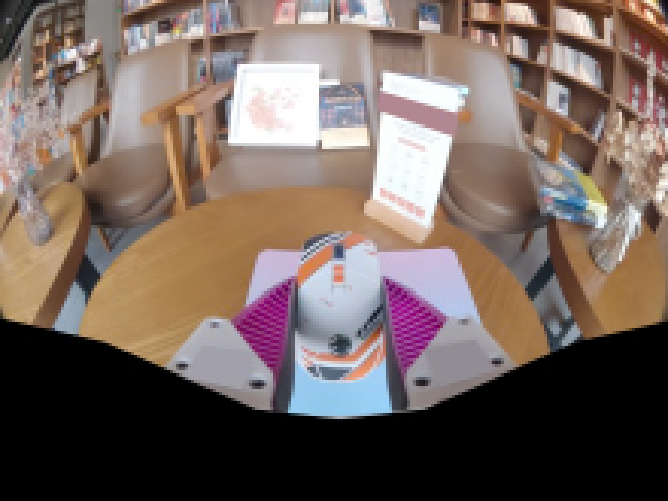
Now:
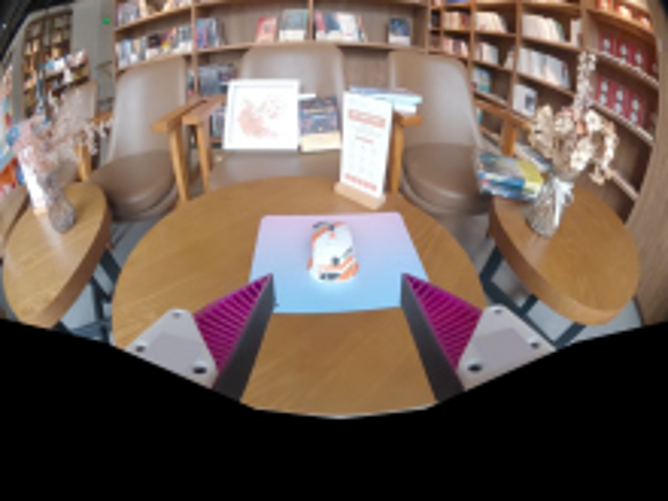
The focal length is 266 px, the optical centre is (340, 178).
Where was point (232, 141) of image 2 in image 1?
[239, 134]
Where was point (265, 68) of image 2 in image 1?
[280, 50]
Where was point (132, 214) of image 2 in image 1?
[121, 219]
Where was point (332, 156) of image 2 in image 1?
[359, 156]
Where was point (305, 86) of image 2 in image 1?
[326, 71]
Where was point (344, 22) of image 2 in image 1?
[370, 6]
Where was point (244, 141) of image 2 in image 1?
[253, 134]
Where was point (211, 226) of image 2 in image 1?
[192, 260]
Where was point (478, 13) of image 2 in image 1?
[508, 4]
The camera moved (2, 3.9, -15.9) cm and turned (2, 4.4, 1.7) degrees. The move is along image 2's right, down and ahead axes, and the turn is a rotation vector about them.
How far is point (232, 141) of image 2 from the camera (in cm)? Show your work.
Same point in image 1: (239, 134)
Lens distortion: too large to triangulate
Depth by eye ≈ 92.9 cm
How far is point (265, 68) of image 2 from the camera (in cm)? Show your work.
Same point in image 1: (280, 50)
Lens distortion: too large to triangulate
Depth by eye ≈ 100.3 cm
